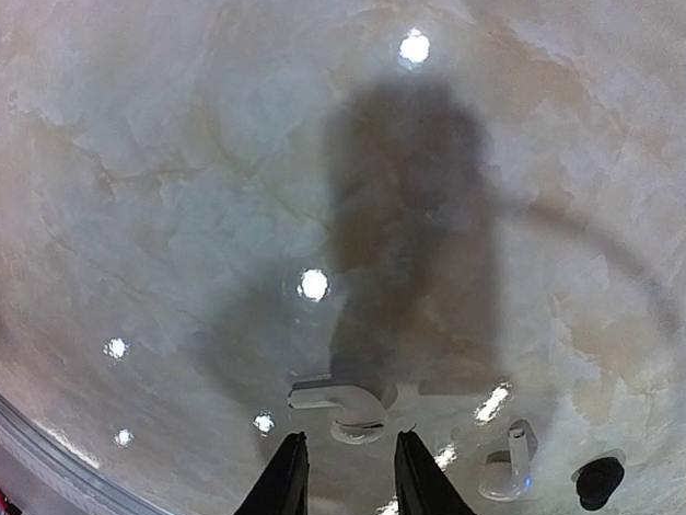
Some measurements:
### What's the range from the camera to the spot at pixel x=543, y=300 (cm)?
9.1 cm

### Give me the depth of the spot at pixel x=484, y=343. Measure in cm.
9.9 cm

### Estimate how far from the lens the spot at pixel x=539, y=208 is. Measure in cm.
8.3 cm

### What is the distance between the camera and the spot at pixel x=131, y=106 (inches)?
3.5 in

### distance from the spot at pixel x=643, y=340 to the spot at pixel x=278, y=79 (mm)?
130 mm

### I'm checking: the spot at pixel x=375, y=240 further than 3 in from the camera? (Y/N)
Y

